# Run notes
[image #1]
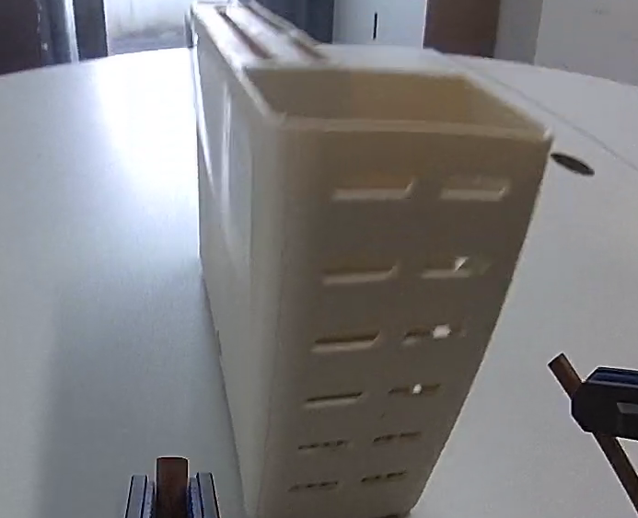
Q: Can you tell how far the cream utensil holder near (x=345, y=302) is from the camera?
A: around 5.7 inches
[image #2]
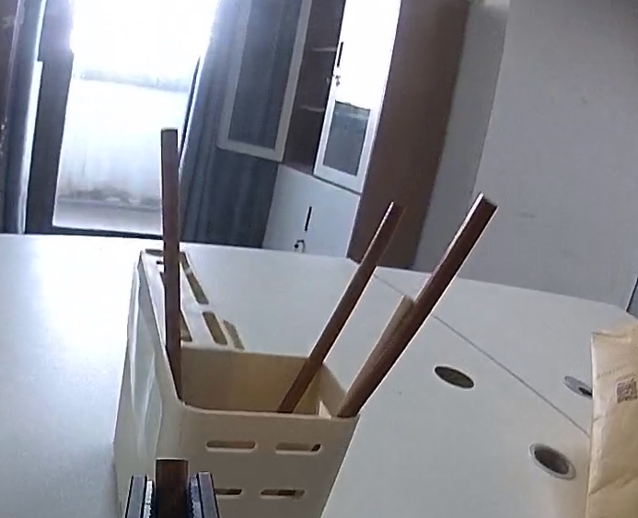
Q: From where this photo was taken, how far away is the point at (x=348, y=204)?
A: around 97.9 inches
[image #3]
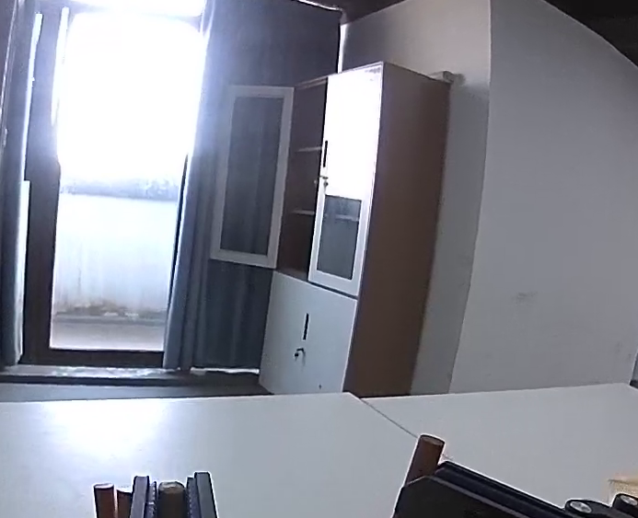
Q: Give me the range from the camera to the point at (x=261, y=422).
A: around 33.7 inches
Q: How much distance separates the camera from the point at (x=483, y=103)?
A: around 89.3 inches
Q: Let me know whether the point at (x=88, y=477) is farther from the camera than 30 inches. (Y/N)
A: N
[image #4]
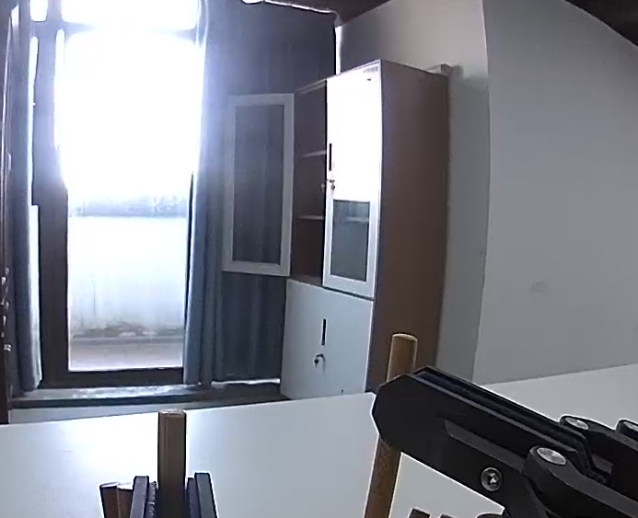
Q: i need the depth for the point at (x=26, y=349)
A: around 106.1 inches
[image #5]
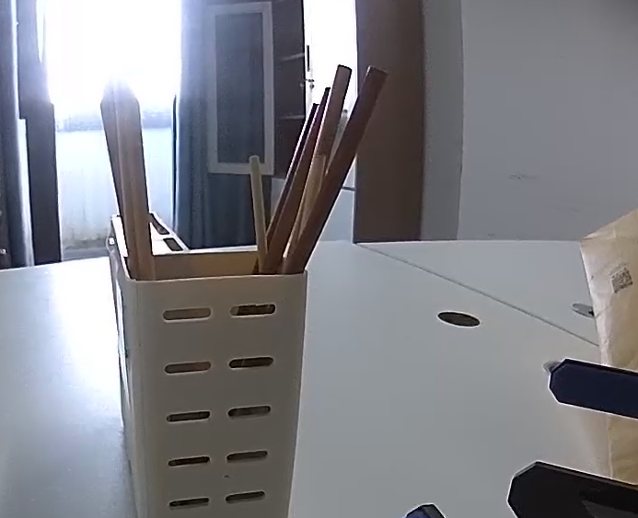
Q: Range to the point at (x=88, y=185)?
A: around 120.8 inches
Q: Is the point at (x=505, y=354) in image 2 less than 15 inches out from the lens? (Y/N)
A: N
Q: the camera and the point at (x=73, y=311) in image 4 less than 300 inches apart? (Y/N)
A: Y
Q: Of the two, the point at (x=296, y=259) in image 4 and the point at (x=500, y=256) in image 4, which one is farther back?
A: the point at (x=296, y=259) in image 4
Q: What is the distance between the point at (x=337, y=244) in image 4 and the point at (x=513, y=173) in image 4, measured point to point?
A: around 34.2 inches
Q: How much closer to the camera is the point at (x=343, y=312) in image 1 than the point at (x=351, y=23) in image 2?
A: 94.5 inches
